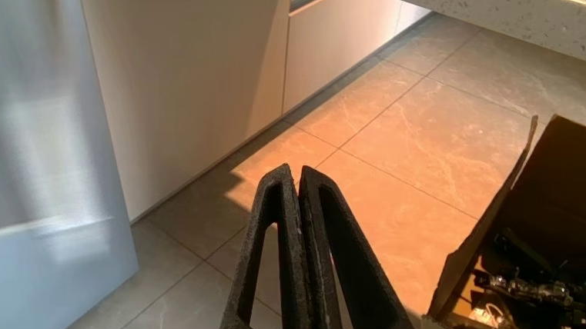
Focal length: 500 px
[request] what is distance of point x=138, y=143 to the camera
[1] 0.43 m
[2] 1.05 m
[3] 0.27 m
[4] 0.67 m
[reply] [2] 1.05 m
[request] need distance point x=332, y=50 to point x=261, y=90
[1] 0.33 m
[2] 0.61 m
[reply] [1] 0.33 m
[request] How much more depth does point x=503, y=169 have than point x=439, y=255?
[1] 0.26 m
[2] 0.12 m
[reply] [1] 0.26 m
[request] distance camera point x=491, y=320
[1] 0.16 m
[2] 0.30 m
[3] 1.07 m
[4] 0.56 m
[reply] [3] 1.07 m
